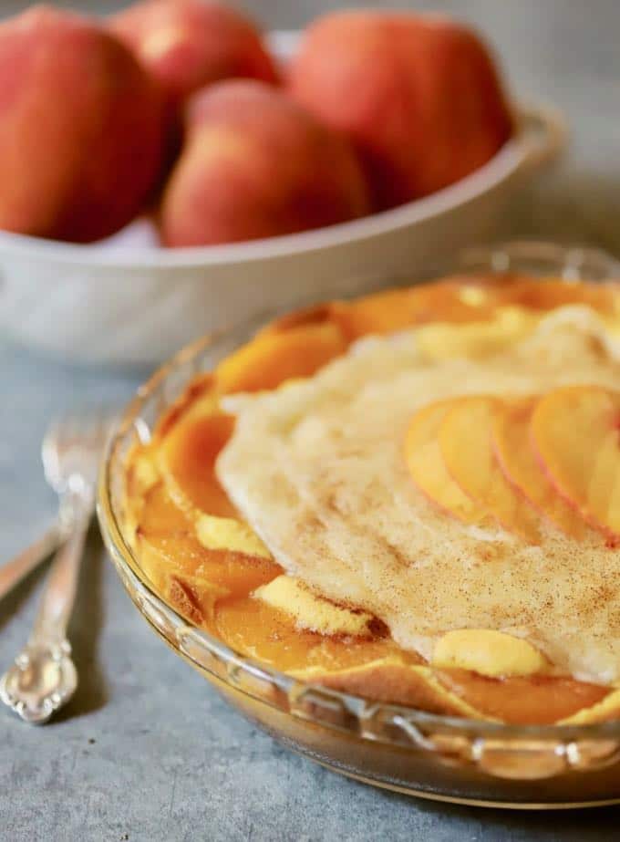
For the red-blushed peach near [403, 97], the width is 7.6 centimetres.
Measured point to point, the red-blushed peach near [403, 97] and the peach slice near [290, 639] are 23.4 centimetres apart.
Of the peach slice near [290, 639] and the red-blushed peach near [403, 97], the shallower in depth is the peach slice.
